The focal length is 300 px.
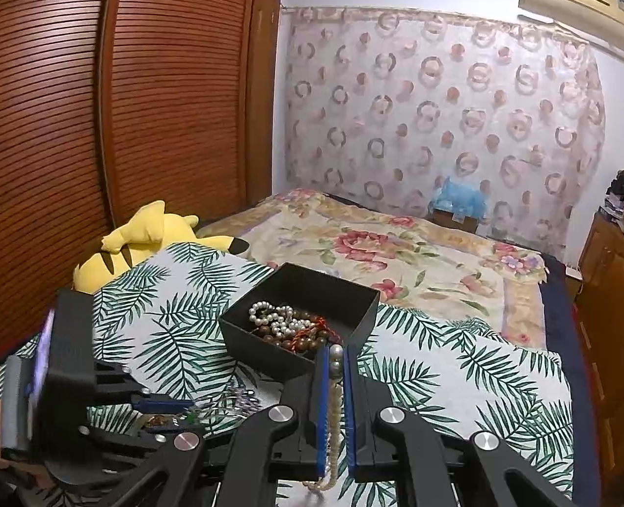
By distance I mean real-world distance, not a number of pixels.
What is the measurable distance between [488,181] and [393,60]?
105.2 centimetres

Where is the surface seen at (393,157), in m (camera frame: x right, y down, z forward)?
(0.564, -0.687, 2.005)

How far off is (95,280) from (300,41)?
7.289 feet

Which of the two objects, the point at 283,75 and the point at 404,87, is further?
the point at 283,75

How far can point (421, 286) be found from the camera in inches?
37.54

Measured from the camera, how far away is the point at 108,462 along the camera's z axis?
132 millimetres

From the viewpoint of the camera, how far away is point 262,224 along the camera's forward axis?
4.146 ft

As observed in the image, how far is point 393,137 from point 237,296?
1.88 m

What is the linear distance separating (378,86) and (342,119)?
0.37 metres

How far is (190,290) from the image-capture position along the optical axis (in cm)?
42.7

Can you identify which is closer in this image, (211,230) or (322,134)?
(211,230)

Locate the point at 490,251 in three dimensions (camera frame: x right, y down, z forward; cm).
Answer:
(79.2, -2.3, 118.2)

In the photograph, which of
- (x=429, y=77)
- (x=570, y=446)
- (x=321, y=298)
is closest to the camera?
(x=570, y=446)

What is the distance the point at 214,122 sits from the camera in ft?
3.97

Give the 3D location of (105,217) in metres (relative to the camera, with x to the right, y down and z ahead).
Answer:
(-0.748, -0.148, 0.904)

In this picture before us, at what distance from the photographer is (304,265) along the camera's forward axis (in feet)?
3.44

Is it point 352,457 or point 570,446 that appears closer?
point 352,457

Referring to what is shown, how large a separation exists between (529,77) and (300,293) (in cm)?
203.0

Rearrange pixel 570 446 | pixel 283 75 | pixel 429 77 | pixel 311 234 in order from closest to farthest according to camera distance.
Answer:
pixel 570 446 → pixel 311 234 → pixel 429 77 → pixel 283 75

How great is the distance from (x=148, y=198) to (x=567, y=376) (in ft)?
4.94

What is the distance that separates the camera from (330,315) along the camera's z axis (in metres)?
0.37

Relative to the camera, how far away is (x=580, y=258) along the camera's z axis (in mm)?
1500

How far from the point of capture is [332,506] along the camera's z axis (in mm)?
175
